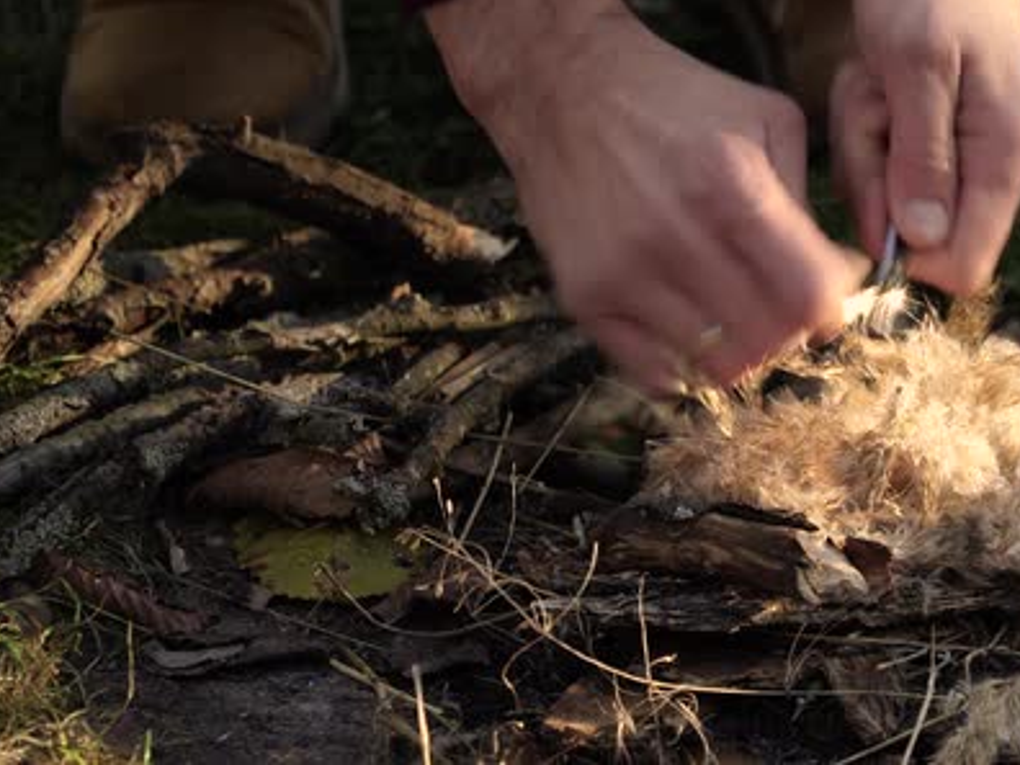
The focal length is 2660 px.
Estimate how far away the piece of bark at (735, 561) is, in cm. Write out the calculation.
Opposite edges: (599, 526), (866, 577)
Physical span ≈ 8.2 cm
Span in pixels = √((866 − 599)² + (577 − 526)²) = 272 px
Distance = focal length × physical span / span in pixels = 2660 × 8.2 / 272 = 80.2 cm
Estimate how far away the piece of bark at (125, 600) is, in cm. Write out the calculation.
Opposite edges: (43, 559), (203, 629)
Physical span ≈ 5.3 cm
Span in pixels = √((203 − 43)² + (629 − 559)²) = 175 px
Distance = focal length × physical span / span in pixels = 2660 × 5.3 / 175 = 80.6 cm
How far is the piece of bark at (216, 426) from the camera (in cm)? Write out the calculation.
Opposite edges: (137, 470), (335, 373)
Physical span ≈ 7.1 cm
Span in pixels = √((335 − 137)² + (470 − 373)²) = 220 px
Distance = focal length × physical span / span in pixels = 2660 × 7.1 / 220 = 85.8 cm
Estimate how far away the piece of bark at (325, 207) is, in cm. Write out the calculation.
Opposite edges: (169, 126), (505, 256)
Physical span ≈ 12.7 cm
Span in pixels = √((505 − 169)² + (256 − 126)²) = 360 px
Distance = focal length × physical span / span in pixels = 2660 × 12.7 / 360 = 93.8 cm
